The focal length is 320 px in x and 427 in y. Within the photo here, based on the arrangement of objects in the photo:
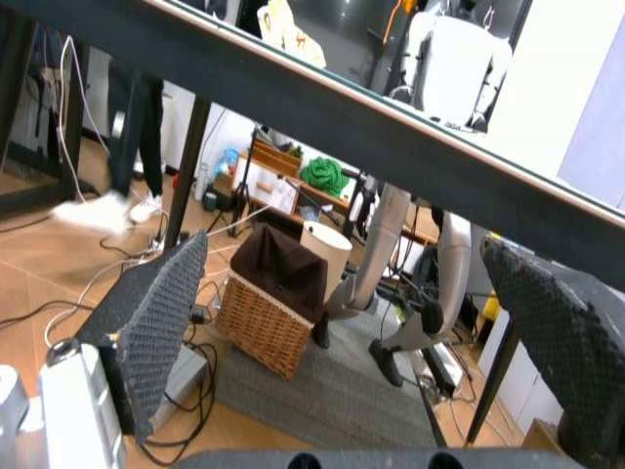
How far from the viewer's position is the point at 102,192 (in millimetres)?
1886

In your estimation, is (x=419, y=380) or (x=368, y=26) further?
(x=368, y=26)

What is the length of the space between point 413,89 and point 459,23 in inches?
7.94

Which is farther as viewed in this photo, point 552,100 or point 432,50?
point 552,100

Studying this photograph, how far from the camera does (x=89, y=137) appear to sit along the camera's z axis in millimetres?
2571

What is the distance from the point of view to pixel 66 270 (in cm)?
124.2

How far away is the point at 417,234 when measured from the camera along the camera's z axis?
238.1 centimetres

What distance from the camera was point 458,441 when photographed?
131.8cm

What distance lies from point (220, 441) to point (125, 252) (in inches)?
36.70

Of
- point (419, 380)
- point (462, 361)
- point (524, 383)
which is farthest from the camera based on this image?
point (462, 361)

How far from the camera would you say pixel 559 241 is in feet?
0.915

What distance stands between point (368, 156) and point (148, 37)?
0.202 m

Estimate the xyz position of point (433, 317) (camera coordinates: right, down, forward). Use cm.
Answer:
(43.5, 21.8, 111.2)

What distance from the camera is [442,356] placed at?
167.2cm

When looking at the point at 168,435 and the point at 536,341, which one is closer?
the point at 536,341

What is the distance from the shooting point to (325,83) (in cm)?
26.0

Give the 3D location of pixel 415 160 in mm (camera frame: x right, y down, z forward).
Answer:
(91, -48, 271)

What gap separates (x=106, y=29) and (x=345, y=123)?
21.3 centimetres

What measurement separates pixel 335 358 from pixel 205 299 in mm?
615

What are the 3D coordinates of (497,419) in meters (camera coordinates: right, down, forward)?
(0.947, 0.700, 1.578)

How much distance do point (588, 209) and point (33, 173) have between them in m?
2.221

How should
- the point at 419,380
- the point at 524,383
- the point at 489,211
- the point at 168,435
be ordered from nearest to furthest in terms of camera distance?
1. the point at 489,211
2. the point at 168,435
3. the point at 419,380
4. the point at 524,383

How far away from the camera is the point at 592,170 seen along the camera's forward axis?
5.034 ft
